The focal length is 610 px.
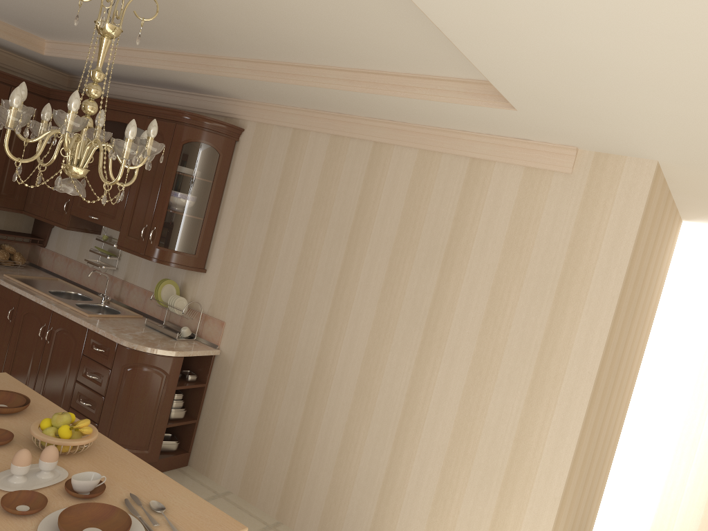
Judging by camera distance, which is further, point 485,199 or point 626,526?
point 626,526

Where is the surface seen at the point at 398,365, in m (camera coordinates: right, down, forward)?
(0.25, 0.56, 3.42)

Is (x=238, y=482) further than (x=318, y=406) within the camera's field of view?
Yes

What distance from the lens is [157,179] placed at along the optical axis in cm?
414

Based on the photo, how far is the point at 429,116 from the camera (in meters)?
3.16

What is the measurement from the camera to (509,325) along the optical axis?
3118mm

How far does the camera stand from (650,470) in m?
4.97

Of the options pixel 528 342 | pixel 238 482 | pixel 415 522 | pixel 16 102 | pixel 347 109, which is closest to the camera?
pixel 16 102

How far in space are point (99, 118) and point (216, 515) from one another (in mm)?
1445

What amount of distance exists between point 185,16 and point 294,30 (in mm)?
594

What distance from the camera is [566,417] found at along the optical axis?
9.64 ft

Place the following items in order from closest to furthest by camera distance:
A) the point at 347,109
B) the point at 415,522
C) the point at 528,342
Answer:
the point at 528,342
the point at 415,522
the point at 347,109

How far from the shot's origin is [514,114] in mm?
2679

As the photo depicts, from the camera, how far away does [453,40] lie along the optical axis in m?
1.96

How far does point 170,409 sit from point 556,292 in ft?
7.99

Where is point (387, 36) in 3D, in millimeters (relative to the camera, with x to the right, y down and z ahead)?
(132, -899, 2413)

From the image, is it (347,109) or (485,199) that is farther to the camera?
(347,109)

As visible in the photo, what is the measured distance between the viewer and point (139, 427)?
376cm

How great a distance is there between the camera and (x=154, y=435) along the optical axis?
3815mm

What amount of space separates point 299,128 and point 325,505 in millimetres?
2316

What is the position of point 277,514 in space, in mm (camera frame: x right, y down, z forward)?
(-468, 1523, 3758)

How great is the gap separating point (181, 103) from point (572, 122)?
117 inches

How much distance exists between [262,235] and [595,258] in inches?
81.5
